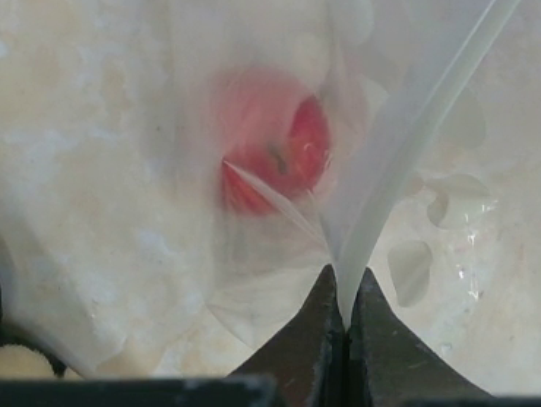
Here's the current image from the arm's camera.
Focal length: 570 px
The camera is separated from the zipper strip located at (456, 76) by 36 centimetres.
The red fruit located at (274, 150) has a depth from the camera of 35 centimetres.
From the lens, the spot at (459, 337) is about 37 centimetres away.
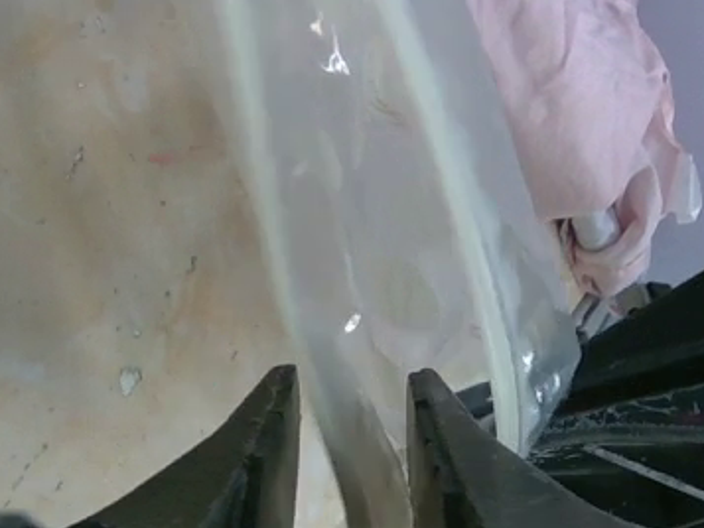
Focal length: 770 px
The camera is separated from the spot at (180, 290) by 24 centimetres.
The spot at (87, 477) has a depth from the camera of 21 centimetres.
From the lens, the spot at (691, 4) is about 69 centimetres away.
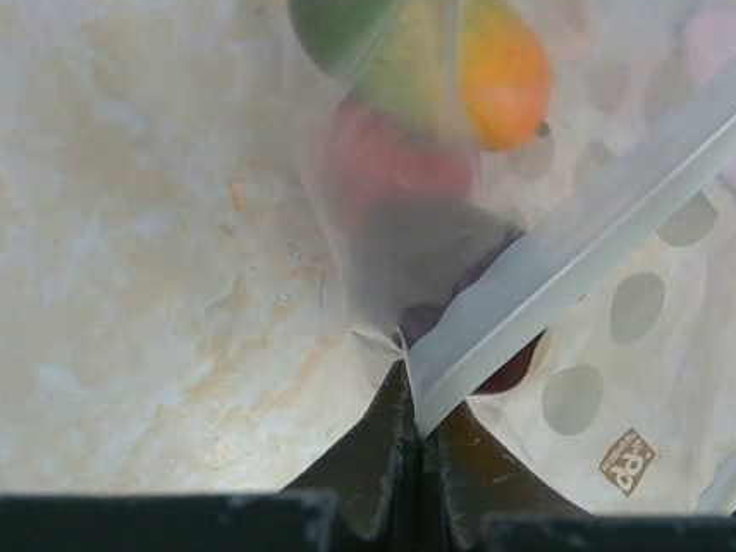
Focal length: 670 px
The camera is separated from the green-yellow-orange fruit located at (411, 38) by 39 centimetres.
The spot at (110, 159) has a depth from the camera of 35 centimetres.
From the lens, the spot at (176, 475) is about 36 centimetres away.
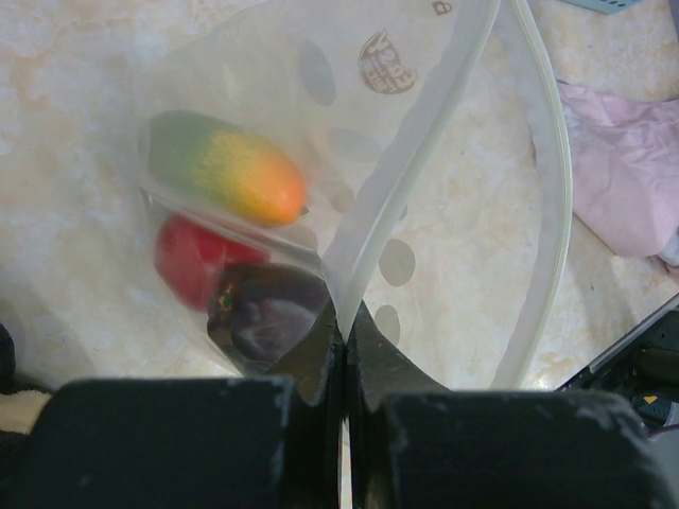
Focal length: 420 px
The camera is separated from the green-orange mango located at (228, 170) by 26 centimetres.
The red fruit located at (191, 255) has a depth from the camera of 27 centimetres.
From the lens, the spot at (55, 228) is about 30 centimetres away.
